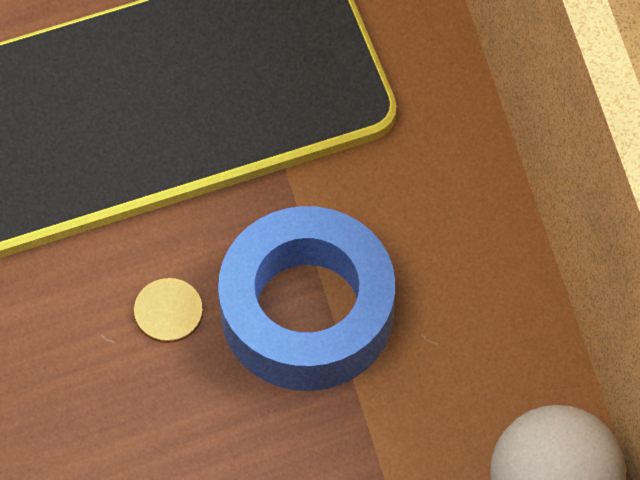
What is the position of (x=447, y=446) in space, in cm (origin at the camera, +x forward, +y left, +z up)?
(82.4, -3.9, -6.3)

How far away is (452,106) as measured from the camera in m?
0.876

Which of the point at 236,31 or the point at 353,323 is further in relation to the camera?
the point at 236,31

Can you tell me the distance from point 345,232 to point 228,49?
0.081 m

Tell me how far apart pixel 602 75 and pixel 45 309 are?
0.666 feet

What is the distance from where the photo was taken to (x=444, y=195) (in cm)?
86.2

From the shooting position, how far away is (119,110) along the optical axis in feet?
2.844

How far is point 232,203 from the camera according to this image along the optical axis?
2.826ft

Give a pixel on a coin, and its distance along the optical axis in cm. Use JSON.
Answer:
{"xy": [168, 310], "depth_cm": 84.3}

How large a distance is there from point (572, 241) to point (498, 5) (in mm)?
80

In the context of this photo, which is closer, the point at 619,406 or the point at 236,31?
the point at 619,406

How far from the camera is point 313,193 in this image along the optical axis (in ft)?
2.830

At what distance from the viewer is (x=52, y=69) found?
0.874m

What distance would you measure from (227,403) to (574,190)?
12.6 centimetres

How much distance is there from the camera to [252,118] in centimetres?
86.5

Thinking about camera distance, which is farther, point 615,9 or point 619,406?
point 615,9

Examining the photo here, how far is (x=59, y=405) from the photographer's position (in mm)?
831

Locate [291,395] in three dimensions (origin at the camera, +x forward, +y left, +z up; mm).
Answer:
(832, 9, -48)
